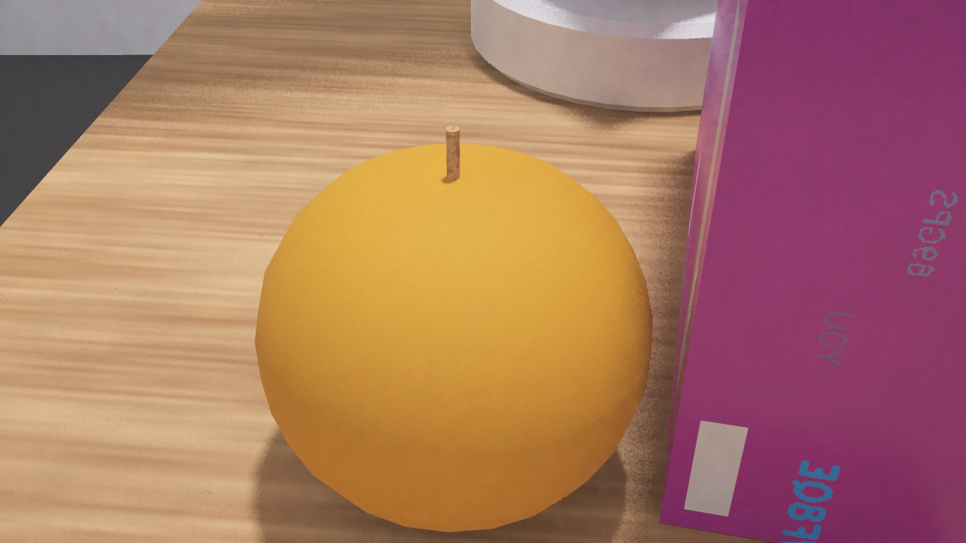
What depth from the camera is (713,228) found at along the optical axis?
17.1 centimetres

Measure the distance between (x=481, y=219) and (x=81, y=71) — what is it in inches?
106.74

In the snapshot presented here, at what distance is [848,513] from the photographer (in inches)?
7.97

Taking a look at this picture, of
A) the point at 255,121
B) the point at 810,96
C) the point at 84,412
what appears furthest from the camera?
the point at 255,121

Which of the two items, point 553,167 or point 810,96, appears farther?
point 553,167

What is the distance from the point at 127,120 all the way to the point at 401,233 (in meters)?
0.230

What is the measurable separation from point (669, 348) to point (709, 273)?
92 mm

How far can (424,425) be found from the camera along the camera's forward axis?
0.172m

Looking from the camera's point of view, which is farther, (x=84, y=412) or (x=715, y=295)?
(x=84, y=412)

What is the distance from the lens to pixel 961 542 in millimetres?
200

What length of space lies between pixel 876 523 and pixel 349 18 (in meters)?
0.330

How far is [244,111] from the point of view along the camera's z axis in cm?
37.5

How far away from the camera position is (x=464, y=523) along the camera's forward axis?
19.0 cm

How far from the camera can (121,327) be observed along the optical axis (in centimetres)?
27.1

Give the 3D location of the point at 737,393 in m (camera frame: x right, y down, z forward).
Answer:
(0.049, 0.023, 0.191)

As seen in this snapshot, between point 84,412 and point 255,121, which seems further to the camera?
point 255,121

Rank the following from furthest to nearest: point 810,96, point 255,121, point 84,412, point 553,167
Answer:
point 255,121 → point 84,412 → point 553,167 → point 810,96

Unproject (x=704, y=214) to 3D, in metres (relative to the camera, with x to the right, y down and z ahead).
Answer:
(0.045, -0.011, 0.200)

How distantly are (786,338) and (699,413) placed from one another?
2.5cm

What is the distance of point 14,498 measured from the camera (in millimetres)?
222

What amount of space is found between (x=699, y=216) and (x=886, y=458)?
6.7 centimetres

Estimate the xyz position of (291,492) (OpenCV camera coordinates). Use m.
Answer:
(-0.043, 0.050, 0.224)

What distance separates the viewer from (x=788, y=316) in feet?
0.584
